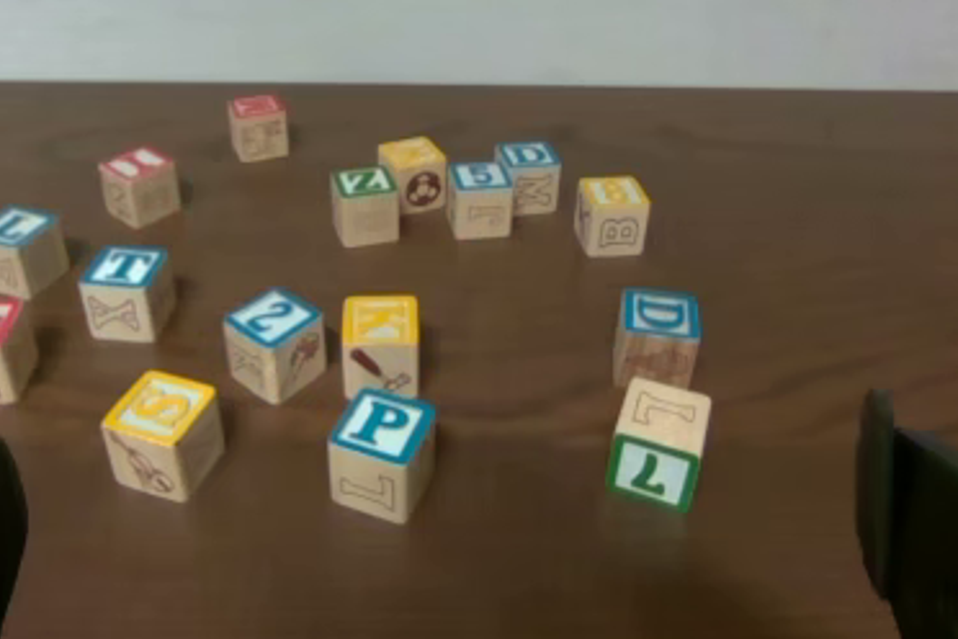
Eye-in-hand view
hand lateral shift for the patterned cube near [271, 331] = Left by 0.065m.
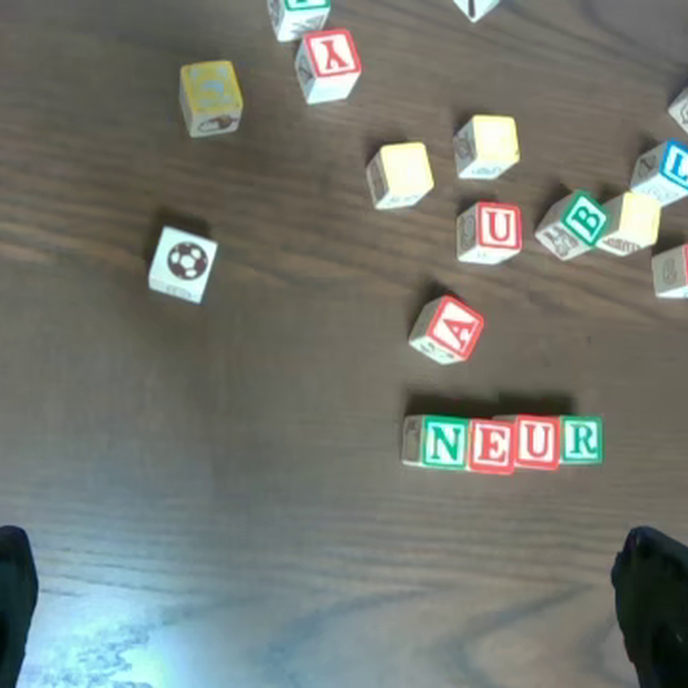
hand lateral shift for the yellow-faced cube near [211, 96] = Left by 0.062m.
